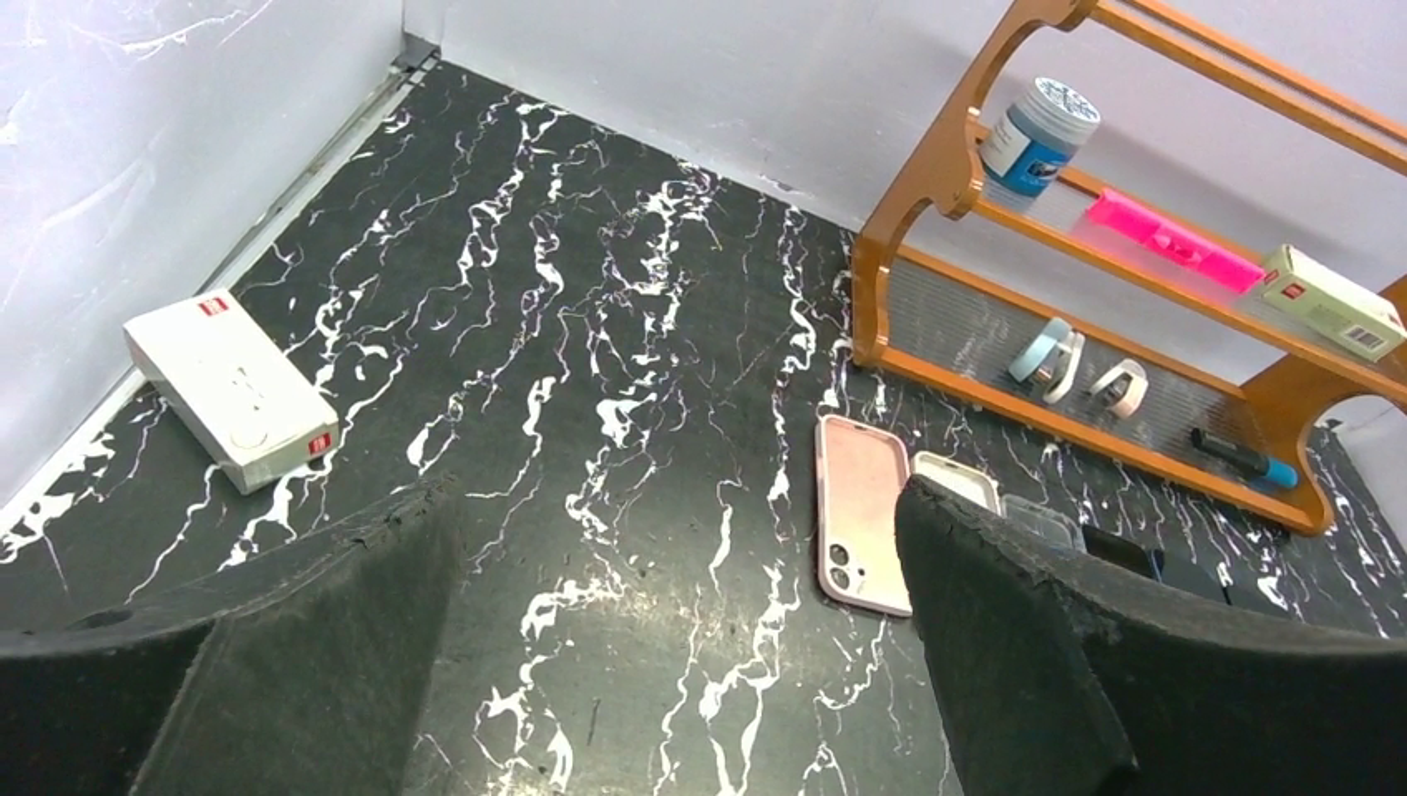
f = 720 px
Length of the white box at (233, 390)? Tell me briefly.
It comes to about 0.114 m.
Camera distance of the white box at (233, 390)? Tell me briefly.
I'd say 0.372 m.
